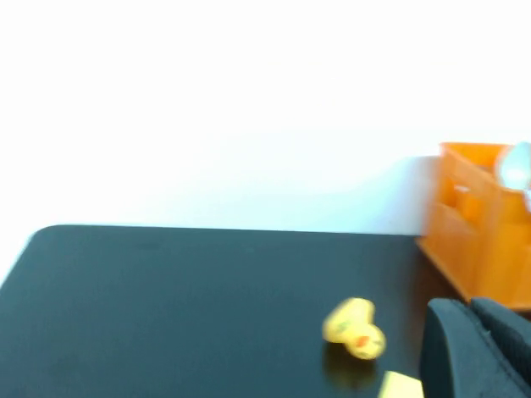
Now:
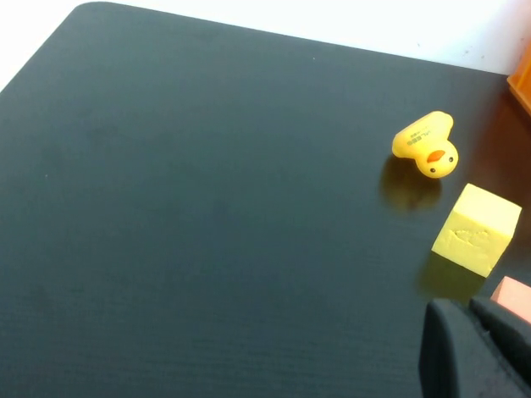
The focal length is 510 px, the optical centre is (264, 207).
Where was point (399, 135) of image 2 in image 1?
[328, 322]
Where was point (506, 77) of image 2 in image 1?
[416, 238]
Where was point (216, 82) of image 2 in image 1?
[164, 291]
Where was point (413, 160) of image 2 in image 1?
[344, 344]
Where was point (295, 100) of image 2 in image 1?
[237, 296]
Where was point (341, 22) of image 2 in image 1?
[269, 212]
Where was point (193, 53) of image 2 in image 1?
[141, 264]
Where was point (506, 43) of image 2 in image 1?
[410, 210]
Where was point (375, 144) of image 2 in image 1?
[311, 330]
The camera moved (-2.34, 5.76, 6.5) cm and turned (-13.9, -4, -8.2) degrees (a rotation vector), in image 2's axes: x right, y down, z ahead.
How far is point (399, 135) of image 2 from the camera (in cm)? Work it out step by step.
In image 1: (328, 322)
Lens distortion: small
Without the rotation = (328, 322) rotated by (13.9, 4, 8.2) degrees = (354, 208)
Parallax in y = 208 - 135 = 73 px
Pixels from centre = 208 - 207 = 1 px
Depth = (focal length * move down - pixels from centre * move ahead) / parallax = (510 * 5.76 - 1 * 6.5) / 73 = (2937.6 - 6.5) / 73 = 2931.1 / 73 = 40.2 cm
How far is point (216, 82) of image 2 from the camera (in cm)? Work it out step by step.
In image 1: (164, 291)
Lens distortion: small
Without the rotation = (164, 291) rotated by (13.9, 4, 8.2) degrees = (199, 154)
Parallax in y = 154 - 82 = 72 px
Pixels from centre = 154 - 207 = -53 px
Depth = (focal length * move down - pixels from centre * move ahead) / parallax = (510 * 5.76 - (-53) * 6.5) / 72 = (2937.6 - (-344.5)) / 72 = 3282.1 / 72 = 45.6 cm
